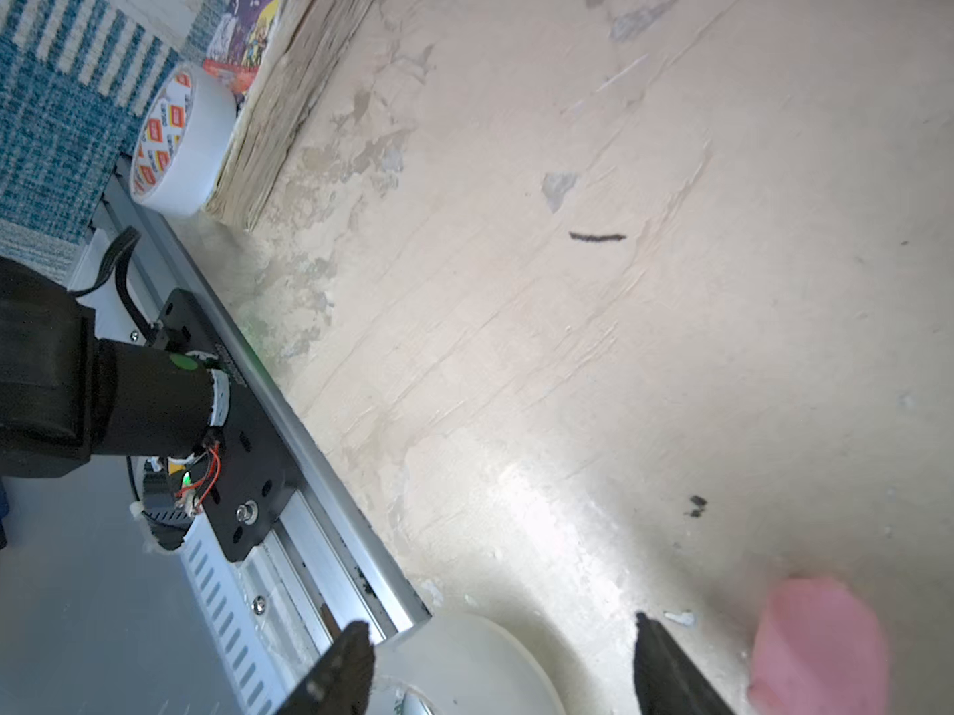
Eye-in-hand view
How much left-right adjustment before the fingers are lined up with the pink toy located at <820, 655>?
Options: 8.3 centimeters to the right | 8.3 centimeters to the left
8.3 centimeters to the right
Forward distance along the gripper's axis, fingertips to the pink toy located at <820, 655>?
1.3 centimeters
